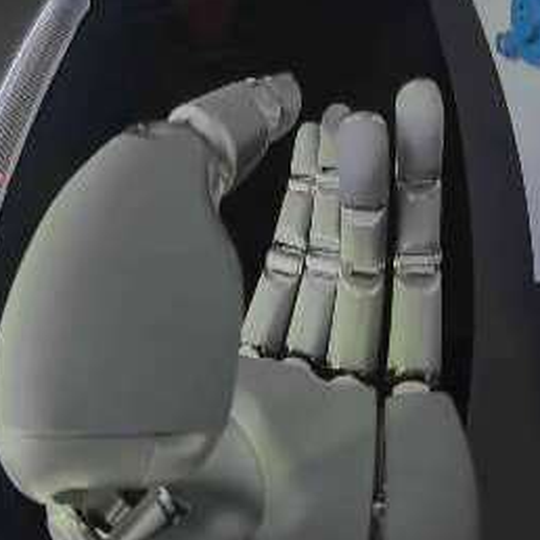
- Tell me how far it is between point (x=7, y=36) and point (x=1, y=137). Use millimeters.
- 368 mm
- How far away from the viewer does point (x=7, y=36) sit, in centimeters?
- 69.3 cm
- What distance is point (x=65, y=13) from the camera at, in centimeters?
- 87.8 cm
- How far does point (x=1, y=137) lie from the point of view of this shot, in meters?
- 0.809 m
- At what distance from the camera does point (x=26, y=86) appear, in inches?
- 32.9 in
